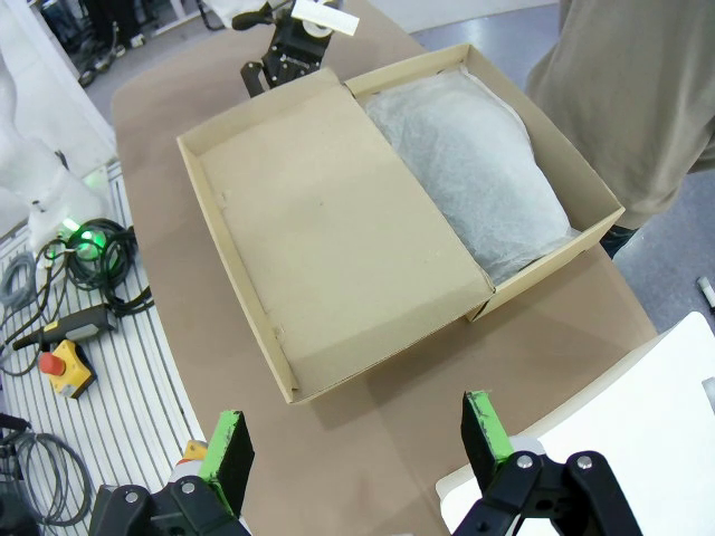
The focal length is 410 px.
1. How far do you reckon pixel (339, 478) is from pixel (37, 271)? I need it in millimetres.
I get 750mm.
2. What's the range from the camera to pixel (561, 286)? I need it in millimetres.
Somewhere near 442mm.
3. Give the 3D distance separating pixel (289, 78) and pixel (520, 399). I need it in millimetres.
Best guess: 473mm.
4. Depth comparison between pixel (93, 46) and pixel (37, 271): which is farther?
Pixel (93, 46) is farther.
